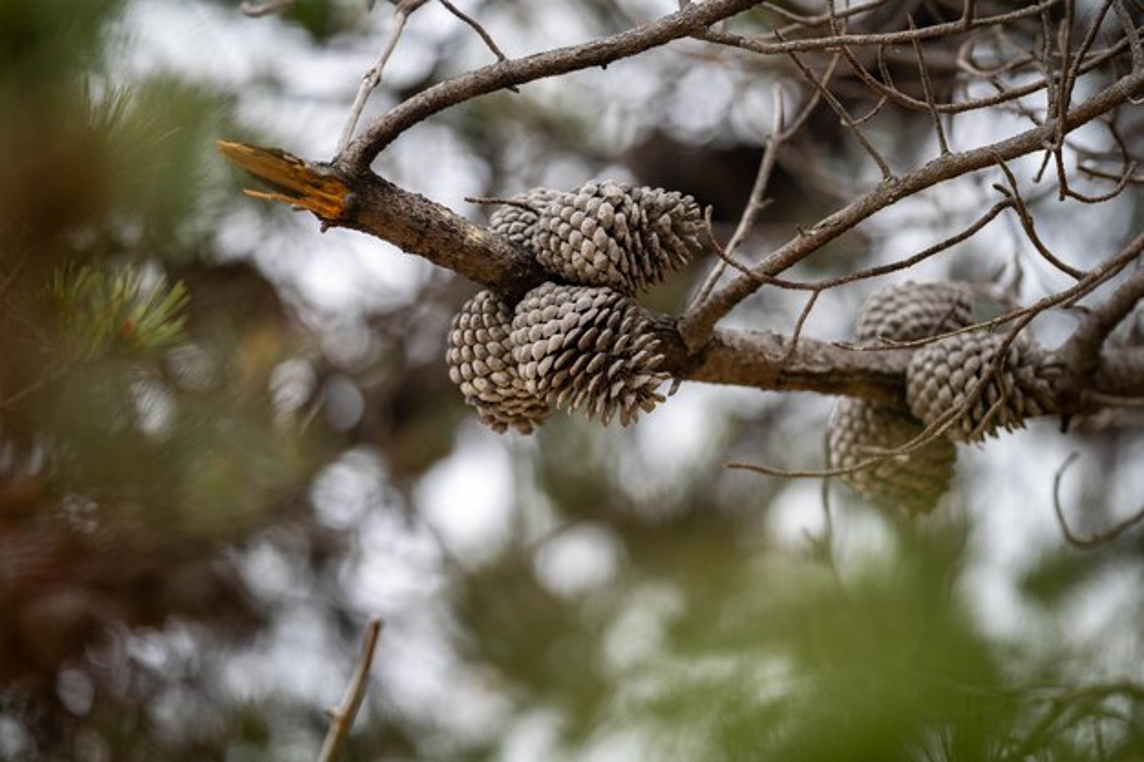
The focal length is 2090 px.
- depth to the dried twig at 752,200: 0.951m
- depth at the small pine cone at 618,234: 0.844m
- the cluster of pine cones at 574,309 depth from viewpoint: 0.828m
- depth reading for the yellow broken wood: 0.771m
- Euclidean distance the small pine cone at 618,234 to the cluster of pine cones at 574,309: 0.039m
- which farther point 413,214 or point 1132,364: point 1132,364
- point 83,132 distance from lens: 0.972m
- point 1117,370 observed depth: 0.963m
